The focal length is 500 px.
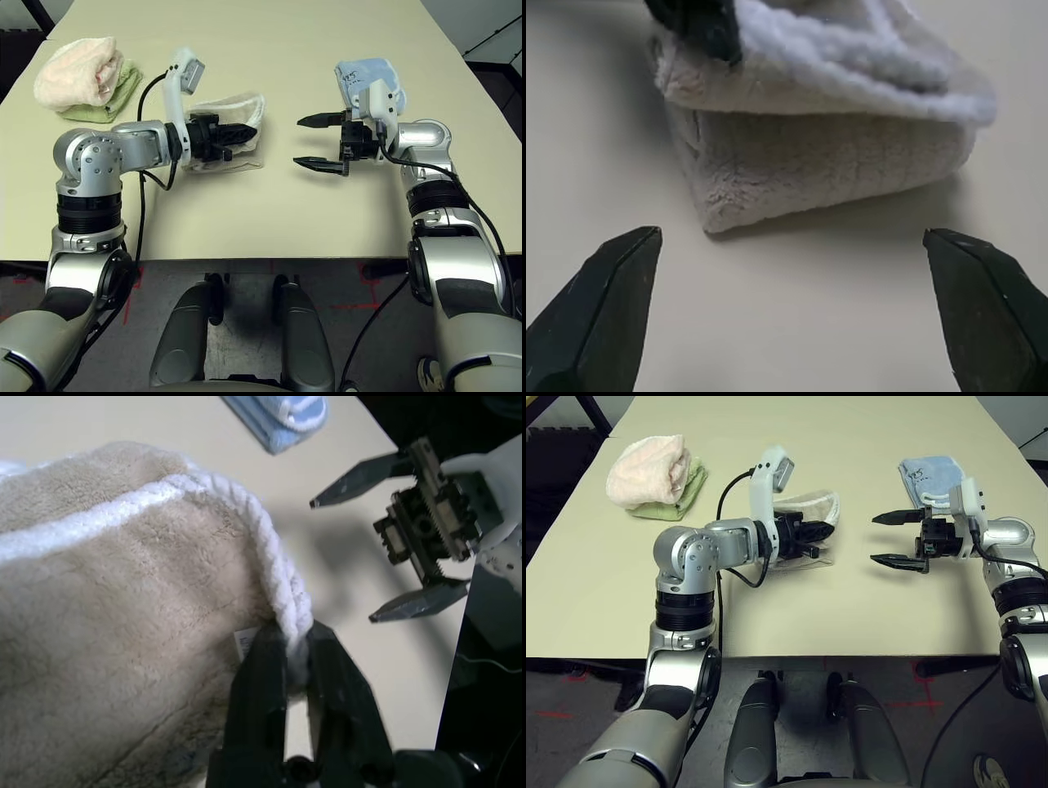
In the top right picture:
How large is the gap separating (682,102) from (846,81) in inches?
2.30

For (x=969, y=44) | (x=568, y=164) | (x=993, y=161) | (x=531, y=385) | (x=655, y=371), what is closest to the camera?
(x=531, y=385)

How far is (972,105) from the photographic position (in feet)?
0.627

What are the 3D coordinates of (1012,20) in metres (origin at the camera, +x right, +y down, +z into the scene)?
(0.177, -0.138, 0.415)

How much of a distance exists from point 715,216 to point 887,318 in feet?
0.260

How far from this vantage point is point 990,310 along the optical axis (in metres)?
0.095

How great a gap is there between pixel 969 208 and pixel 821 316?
0.105 metres

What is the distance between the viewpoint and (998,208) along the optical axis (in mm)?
260

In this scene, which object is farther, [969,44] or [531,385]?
[969,44]

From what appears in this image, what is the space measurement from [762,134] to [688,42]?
5.0 centimetres

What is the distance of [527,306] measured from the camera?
6.59 inches

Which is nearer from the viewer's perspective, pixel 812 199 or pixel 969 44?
pixel 812 199

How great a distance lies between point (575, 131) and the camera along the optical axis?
0.227 m

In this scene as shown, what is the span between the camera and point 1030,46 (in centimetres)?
39.2

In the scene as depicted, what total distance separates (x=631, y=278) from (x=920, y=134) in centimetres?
15.3

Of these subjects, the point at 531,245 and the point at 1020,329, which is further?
the point at 531,245

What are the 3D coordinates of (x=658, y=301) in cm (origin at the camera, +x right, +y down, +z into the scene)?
(-4.8, 3.9, 18.2)

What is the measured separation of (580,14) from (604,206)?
15.0 centimetres

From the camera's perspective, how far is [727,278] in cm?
19.6

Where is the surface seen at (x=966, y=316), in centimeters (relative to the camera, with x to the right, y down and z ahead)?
(3.6, 2.4, 10.4)

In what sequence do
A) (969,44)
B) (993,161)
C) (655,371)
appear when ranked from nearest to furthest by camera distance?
(655,371), (993,161), (969,44)

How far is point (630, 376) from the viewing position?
0.099 metres

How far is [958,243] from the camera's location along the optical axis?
0.111m
